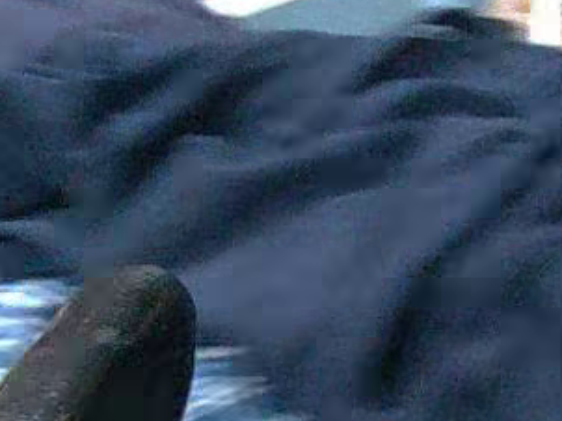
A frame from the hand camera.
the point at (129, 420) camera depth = 8 cm
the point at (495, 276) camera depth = 22 cm
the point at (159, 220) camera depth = 28 cm
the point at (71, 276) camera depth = 31 cm
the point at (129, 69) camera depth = 32 cm
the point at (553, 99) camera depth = 29 cm
